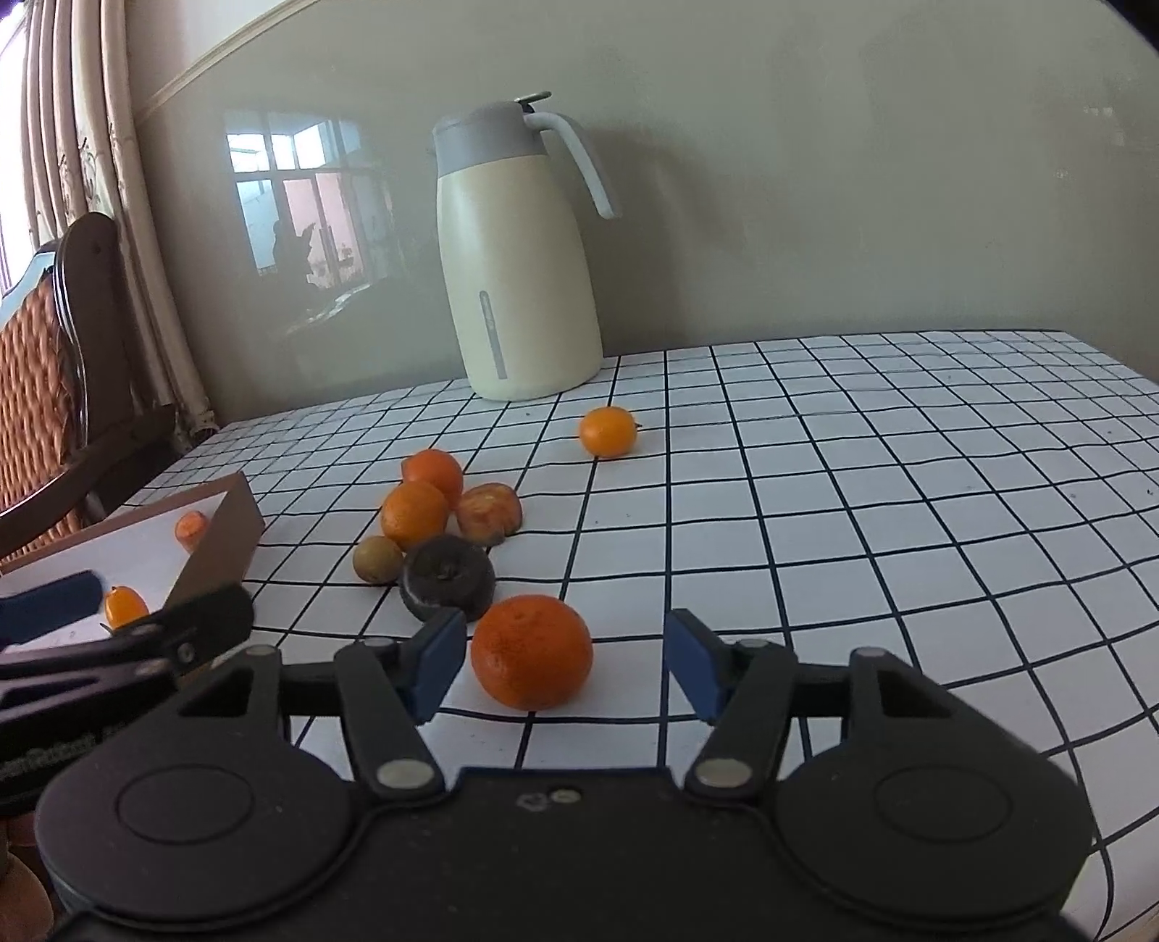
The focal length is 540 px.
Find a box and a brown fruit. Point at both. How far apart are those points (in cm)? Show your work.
Box: pixel (135, 551), depth: about 32.5 cm
Brown fruit: pixel (489, 511), depth: about 27.9 cm
Gap across the image: about 30.4 cm
Depth gap = 32.5 - 27.9 = 4.6 cm
Straight-line distance = sqrt(gap across the image^2 + depth gap^2) = sqrt(30.4^2 + 4.6^2) = 30.7 cm
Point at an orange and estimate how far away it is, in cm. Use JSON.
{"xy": [529, 645], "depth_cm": 17.0}
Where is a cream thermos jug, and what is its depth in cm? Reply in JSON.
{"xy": [508, 233], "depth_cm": 41.0}
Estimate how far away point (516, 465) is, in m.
0.367
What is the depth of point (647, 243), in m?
0.519
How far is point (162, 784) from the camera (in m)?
0.043
